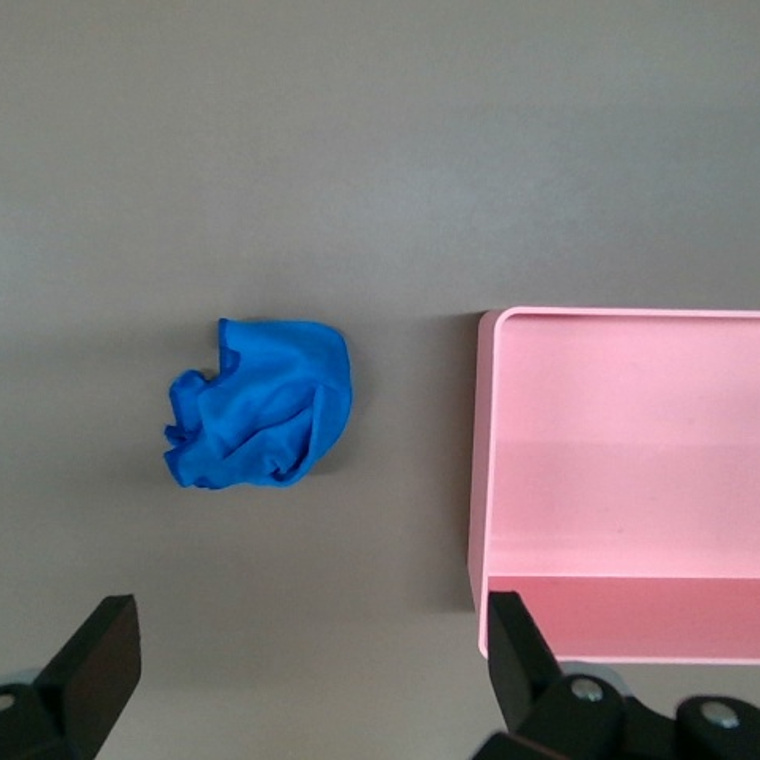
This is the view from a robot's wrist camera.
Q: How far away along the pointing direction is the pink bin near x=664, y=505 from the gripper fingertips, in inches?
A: 12.8
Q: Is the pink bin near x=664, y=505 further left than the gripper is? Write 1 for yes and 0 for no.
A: 0
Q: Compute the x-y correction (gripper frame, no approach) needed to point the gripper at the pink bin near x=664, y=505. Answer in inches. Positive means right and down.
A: (10.5, 3.1)
